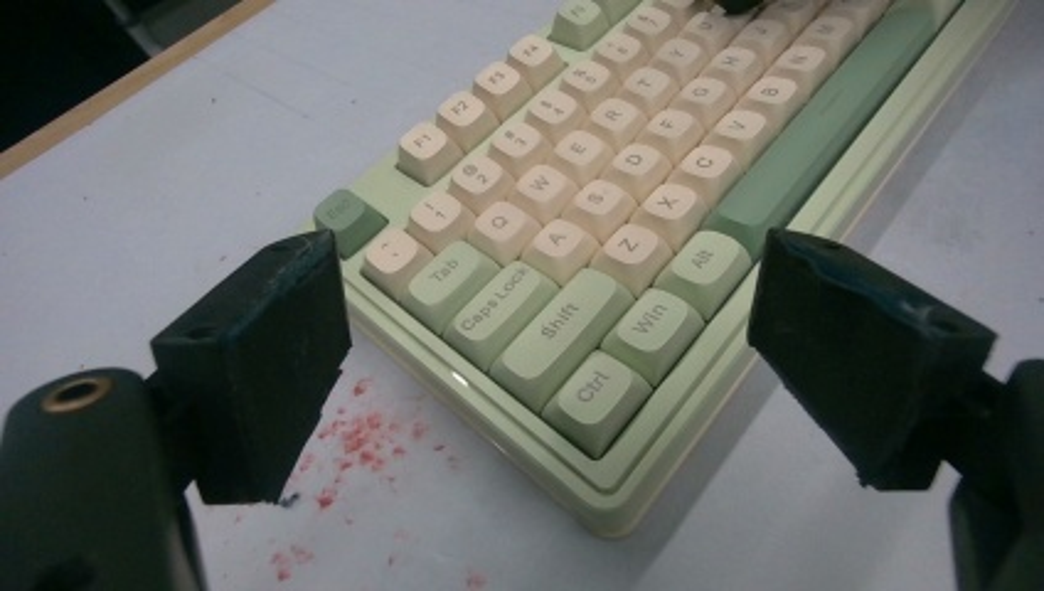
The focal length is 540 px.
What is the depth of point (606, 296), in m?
0.141
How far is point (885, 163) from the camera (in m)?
0.161
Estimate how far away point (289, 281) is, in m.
0.082
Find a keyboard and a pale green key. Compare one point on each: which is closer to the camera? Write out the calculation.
Keyboard: at (673, 126), depth ≈ 17.1 cm
Pale green key: at (552, 345), depth ≈ 13.6 cm
Depths: 13.6 < 17.1
Closer: pale green key
